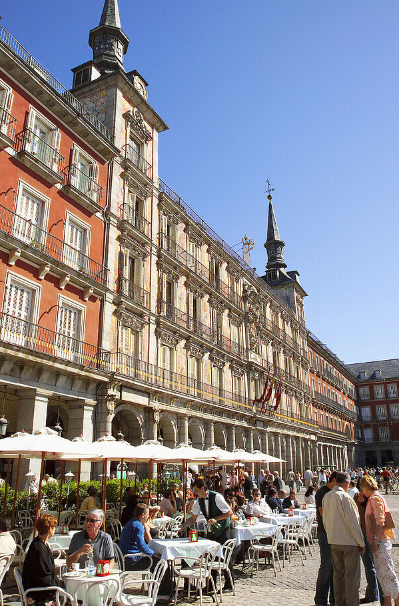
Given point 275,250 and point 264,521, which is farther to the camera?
point 275,250

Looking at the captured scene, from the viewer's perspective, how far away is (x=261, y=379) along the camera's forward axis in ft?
125

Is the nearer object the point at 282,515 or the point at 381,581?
the point at 381,581

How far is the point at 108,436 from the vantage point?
11.5 meters

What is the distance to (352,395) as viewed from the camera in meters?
70.8

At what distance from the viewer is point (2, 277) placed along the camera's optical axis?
15.4m

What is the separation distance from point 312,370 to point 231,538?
46.4m

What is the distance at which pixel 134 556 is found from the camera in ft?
23.5

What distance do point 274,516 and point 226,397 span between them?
64.5 feet

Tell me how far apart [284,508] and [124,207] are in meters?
14.8

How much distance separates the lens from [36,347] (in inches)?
625

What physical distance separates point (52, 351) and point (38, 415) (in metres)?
2.15

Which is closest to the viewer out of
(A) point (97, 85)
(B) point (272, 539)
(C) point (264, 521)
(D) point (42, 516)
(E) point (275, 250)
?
(D) point (42, 516)

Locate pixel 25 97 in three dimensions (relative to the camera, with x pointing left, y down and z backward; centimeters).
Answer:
(641, -759, -1773)

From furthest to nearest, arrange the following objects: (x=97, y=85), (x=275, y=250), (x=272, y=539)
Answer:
(x=275, y=250) → (x=97, y=85) → (x=272, y=539)

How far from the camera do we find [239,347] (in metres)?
34.7

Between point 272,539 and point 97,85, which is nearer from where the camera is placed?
point 272,539

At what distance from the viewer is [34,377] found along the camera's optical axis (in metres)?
15.8

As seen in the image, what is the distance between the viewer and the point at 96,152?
70.3 ft

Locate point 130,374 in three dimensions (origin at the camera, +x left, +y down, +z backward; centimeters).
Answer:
(294, 303, -2071)

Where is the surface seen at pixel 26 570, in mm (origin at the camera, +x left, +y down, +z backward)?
(1937, 2986, -5507)

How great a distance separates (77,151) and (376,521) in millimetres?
18082

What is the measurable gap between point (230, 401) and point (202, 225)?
11.5 metres
